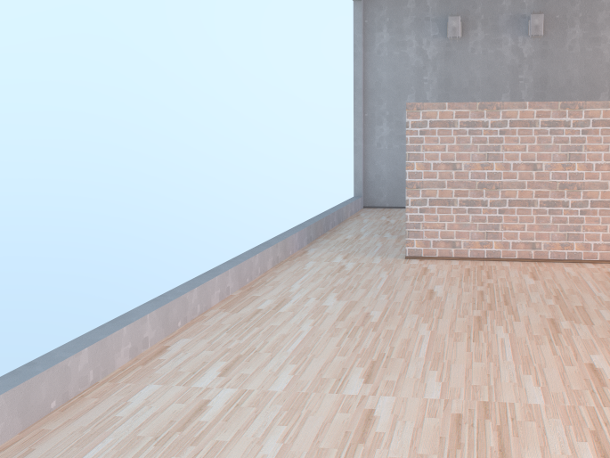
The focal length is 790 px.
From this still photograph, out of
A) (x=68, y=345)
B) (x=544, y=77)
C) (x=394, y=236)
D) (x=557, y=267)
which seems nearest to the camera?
(x=68, y=345)

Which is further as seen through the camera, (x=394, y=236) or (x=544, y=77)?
(x=544, y=77)

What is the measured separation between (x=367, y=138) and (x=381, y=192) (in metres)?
0.64

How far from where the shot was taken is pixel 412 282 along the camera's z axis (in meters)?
4.51

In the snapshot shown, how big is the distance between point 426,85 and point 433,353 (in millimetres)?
6125

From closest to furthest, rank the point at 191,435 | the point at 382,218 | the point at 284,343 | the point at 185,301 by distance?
the point at 191,435 < the point at 284,343 < the point at 185,301 < the point at 382,218

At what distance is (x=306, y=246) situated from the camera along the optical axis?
19.8 feet

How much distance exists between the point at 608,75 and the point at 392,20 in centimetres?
244

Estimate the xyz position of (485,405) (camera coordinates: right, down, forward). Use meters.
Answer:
(0.57, 0.55, 2.47)

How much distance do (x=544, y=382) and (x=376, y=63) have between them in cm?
662

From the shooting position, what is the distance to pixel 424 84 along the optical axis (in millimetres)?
8766

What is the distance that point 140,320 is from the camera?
10.3 feet

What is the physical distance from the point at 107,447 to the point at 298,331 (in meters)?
1.35

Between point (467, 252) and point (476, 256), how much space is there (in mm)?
64

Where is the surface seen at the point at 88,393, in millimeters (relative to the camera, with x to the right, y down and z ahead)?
(-711, 540, 2673)

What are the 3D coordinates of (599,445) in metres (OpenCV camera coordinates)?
(0.81, 0.59, 2.14)

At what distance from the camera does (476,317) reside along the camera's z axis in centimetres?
364

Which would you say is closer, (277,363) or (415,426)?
(415,426)

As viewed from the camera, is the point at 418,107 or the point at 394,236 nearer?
the point at 418,107

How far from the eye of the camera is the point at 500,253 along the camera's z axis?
5.22 meters

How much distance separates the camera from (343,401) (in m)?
2.54

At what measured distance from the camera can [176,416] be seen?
8.00 feet

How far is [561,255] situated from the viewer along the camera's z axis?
5.14m
